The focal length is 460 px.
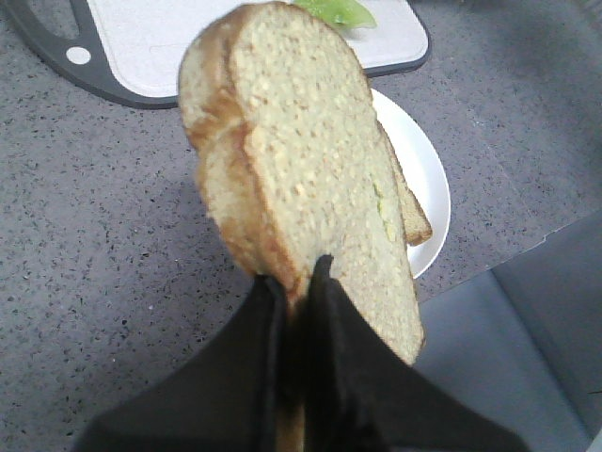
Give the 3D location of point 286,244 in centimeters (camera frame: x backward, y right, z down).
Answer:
(-11.4, -0.4, 1.0)

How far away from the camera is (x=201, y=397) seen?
65mm

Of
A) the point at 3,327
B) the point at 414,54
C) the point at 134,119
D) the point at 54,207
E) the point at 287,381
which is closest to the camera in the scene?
the point at 287,381

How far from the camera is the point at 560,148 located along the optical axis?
46.6cm

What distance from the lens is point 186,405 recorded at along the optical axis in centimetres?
6.2

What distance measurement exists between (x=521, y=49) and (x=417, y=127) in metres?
0.232

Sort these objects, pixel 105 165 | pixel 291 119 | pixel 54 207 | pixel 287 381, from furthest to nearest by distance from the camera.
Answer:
pixel 105 165
pixel 54 207
pixel 291 119
pixel 287 381

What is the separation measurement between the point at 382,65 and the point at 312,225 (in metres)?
0.333

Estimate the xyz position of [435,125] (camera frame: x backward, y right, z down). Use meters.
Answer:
(-0.423, 0.122, -0.073)

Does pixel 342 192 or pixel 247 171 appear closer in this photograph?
pixel 247 171

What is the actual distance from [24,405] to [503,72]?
498 millimetres

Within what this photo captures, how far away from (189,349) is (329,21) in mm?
295

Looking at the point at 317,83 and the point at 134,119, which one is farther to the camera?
the point at 134,119

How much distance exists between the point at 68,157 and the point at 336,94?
0.213 meters

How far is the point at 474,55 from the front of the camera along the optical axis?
488 millimetres

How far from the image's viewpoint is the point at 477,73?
47.6cm

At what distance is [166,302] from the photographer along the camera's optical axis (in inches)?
10.98

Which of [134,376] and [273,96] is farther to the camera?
[134,376]

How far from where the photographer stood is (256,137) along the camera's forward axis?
0.373 feet

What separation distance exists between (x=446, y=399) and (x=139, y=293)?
23.9 cm

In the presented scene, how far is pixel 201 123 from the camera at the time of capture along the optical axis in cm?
11.7

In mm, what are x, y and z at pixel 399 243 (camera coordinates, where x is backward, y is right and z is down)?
(-185, 39, 15)

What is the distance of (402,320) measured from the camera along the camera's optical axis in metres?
0.176
